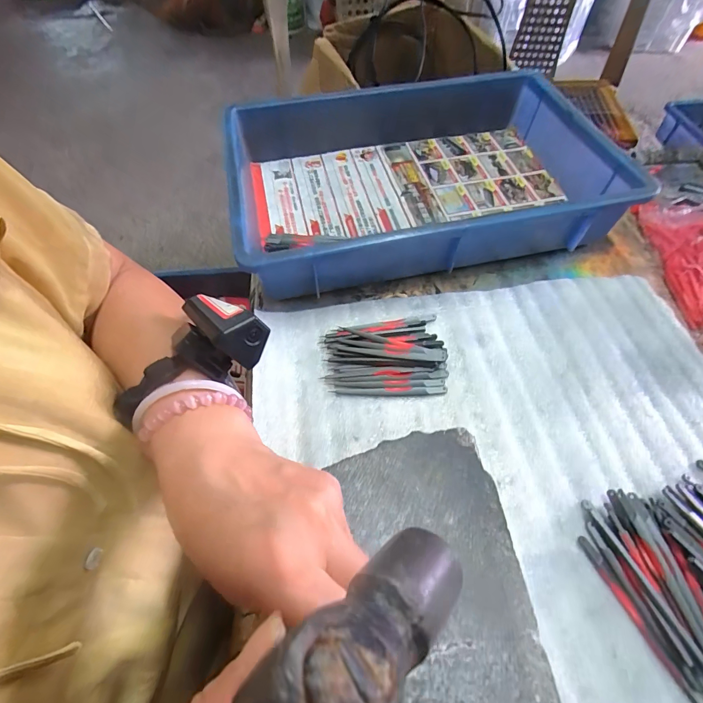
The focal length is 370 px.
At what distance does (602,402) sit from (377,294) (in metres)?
0.239

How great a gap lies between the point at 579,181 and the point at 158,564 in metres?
0.592

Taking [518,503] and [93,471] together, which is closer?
[93,471]

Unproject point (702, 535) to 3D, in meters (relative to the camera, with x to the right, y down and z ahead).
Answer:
(0.249, 0.131, 0.266)

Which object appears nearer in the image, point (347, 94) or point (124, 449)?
point (124, 449)

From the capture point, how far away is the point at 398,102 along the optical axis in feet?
1.659

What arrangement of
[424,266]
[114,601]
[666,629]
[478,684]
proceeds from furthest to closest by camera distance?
[424,266] > [666,629] > [114,601] > [478,684]

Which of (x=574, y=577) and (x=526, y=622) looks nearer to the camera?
(x=526, y=622)

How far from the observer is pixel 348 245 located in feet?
1.138

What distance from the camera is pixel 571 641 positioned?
0.253 m

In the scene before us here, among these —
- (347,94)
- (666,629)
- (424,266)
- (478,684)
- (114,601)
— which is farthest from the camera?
(347,94)

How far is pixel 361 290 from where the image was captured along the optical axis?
419 millimetres

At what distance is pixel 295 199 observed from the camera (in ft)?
1.643

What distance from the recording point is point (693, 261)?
412 millimetres

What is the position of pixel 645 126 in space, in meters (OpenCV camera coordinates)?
(1.273, -0.976, 1.621)

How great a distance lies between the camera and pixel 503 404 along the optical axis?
0.342 metres

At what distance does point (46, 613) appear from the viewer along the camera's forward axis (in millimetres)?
186

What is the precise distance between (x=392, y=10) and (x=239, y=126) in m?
0.380

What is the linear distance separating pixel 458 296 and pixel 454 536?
9.92 inches

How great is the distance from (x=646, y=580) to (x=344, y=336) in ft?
0.976

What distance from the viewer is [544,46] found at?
3.106ft

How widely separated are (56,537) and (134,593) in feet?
0.231

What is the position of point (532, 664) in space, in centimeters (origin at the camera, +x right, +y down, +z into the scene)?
(9.8, 17.0, 20.3)
